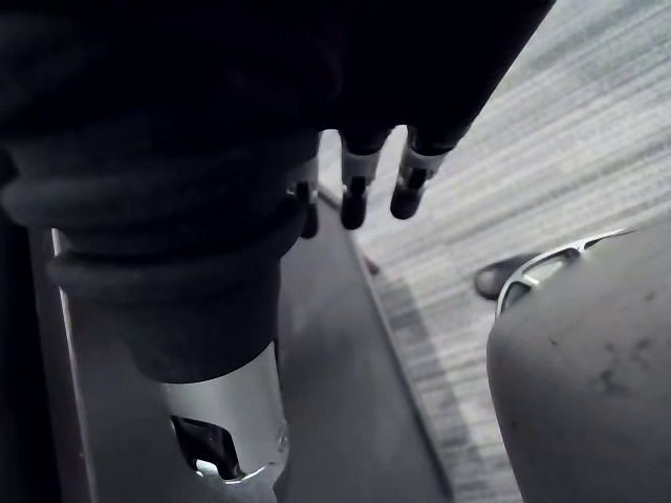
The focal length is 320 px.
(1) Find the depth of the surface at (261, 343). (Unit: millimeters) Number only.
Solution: 92
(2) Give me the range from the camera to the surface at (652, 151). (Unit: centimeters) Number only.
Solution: 46.3
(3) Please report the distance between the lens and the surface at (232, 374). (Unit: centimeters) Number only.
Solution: 8.9
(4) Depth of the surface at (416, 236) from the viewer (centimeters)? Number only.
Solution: 62.5
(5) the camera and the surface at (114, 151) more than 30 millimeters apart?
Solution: Yes.
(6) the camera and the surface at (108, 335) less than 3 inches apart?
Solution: No.
